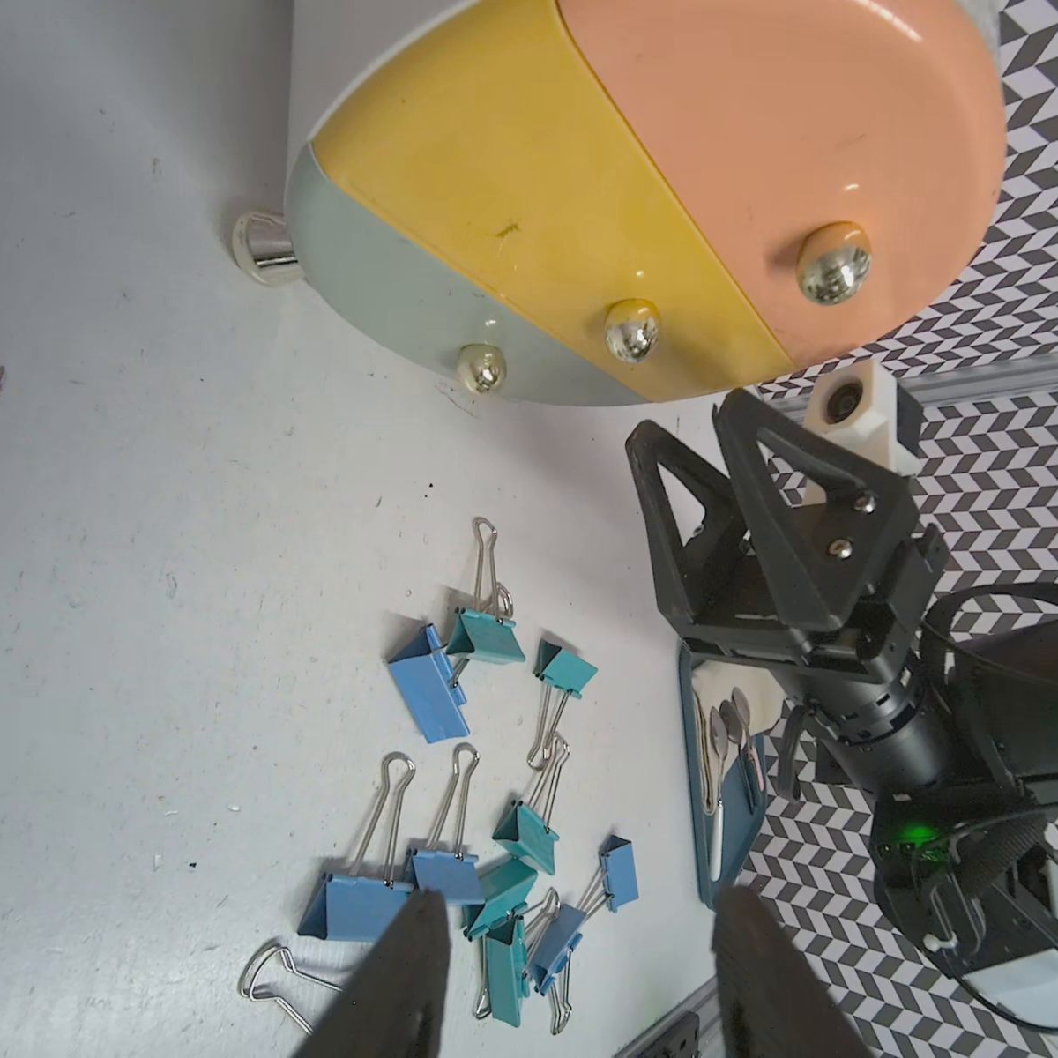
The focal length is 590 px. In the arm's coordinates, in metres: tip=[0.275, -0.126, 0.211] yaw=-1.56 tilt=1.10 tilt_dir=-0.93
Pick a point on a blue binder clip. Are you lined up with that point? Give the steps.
Blue binder clip: pixel (353, 909)
Going straight down, the gripper lands at: (73, 757)
Error right in the picture ≈ 0.107 m
Error up in the picture ≈ -0.083 m
Picture right, in the arm's axes = (cos(yaw), sin(yaw)) = (cos(-1.56), sin(-1.56)) = (0.011, -1.000)
Picture up, in the arm's axes = (-sin(yaw), cos(yaw)) = (1.000, 0.011)
Move = error right · picture right + error up · picture up = 0.107 · (0.011, -1.000) + (-0.083) · (1.000, 0.011) = (-0.082, -0.108) m
Goal = tip + move = (0.275, -0.126) + (-0.082, -0.108) = (0.193, -0.234) m
Length of the move = √((-0.082)² + (-0.108)²) = 0.136 m
Lined up (within 0.02 m)? 0.136 ≥ 0.02, so no
